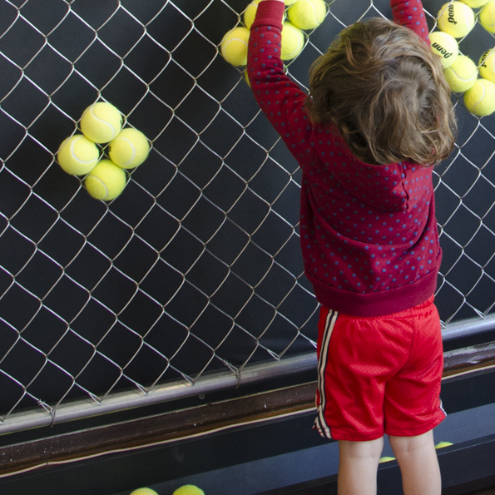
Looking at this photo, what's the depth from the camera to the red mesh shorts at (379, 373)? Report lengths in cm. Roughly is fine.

149

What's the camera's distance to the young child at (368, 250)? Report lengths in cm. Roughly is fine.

146

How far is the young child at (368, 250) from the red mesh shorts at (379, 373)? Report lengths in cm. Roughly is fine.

20

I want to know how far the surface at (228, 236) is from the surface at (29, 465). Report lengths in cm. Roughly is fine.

54

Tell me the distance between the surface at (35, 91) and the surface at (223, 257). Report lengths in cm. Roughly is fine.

46

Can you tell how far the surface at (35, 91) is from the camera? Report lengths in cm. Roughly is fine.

163

